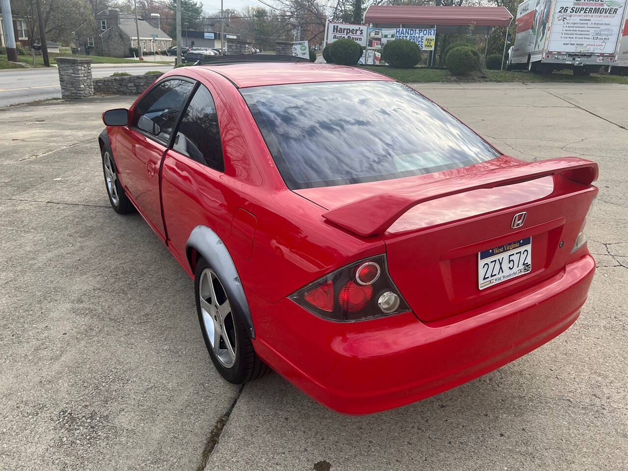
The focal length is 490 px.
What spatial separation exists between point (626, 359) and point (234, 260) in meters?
2.24

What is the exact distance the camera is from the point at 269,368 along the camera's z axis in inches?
96.1

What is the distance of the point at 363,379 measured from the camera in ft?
5.73

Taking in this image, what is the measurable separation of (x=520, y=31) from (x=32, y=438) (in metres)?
25.8

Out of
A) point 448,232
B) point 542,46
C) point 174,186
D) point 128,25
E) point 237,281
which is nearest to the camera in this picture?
point 448,232

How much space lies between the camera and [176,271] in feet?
12.5

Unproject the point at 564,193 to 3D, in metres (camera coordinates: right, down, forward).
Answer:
(1.08, -0.18, 2.11)

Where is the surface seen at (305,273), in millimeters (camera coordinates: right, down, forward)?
(-31, 137, 1791)

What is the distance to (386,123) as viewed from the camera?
267cm

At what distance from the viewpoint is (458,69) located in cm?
2112

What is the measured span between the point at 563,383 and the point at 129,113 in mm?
3606

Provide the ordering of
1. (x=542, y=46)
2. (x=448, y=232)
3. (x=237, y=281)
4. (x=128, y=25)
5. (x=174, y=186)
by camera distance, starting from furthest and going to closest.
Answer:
(x=128, y=25) > (x=542, y=46) > (x=174, y=186) > (x=237, y=281) > (x=448, y=232)

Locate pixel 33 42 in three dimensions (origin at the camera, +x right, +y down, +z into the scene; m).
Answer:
(-25.55, -17.51, 44.56)

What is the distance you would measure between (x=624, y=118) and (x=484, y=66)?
14241mm

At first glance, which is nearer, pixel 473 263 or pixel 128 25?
pixel 473 263

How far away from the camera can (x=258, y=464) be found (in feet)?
6.73

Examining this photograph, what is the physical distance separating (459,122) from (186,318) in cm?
214

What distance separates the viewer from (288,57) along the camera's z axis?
12.7 ft

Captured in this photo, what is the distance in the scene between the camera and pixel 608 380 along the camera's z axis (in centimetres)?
256

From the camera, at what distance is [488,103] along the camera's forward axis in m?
14.3

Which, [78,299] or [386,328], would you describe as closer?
[386,328]

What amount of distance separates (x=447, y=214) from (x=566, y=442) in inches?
48.0

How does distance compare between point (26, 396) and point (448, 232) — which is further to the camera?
point (26, 396)
